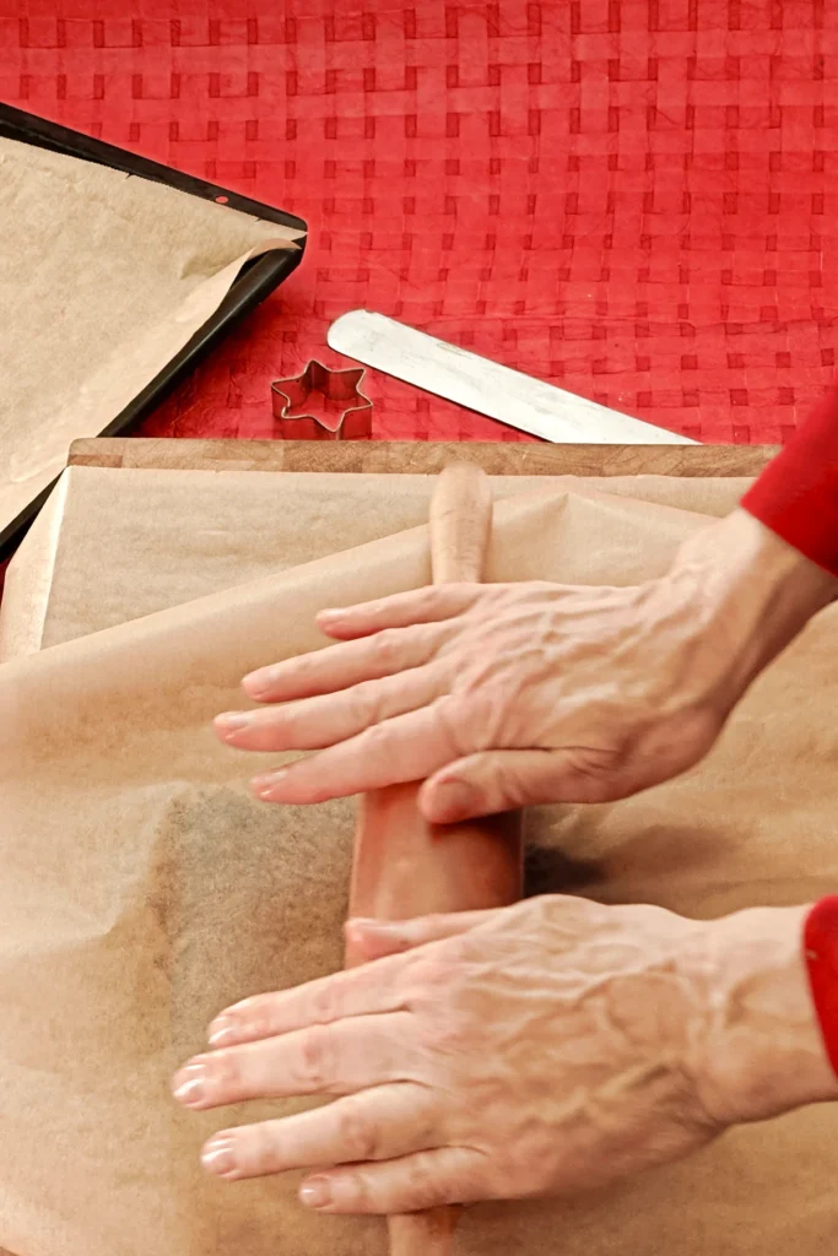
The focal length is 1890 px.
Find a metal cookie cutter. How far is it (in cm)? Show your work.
Position in the image: (328, 416)
Edge pixels: (272, 404), (371, 407)
Size in the image = √((371 - 272)² + (407 - 404)²) = 99 px
Physical size ≈ 4.0 cm
Distance from the camera = focal length · physical size / size in the image = 1890 · 4.0 / 99 = 76.4 cm
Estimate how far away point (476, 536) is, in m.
0.62
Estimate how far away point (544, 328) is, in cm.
83.2
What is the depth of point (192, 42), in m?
0.92
